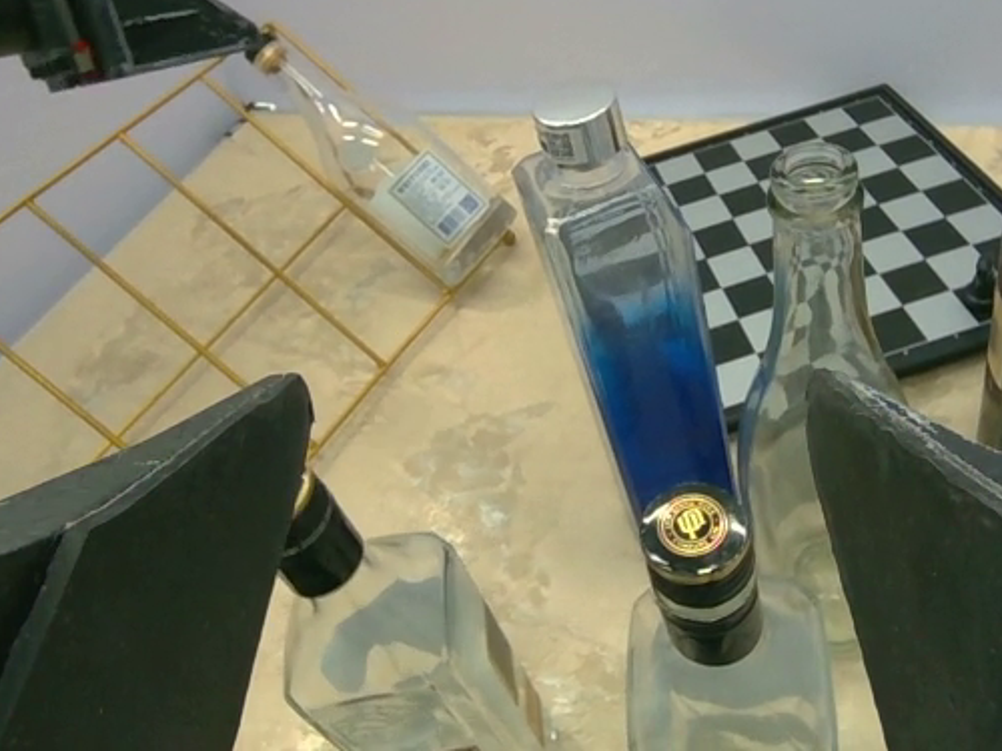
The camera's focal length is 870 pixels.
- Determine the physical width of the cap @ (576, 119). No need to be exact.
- Around 0.03m.
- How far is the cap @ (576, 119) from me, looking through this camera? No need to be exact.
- Around 0.33m.
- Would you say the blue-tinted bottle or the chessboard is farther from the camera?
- The chessboard.
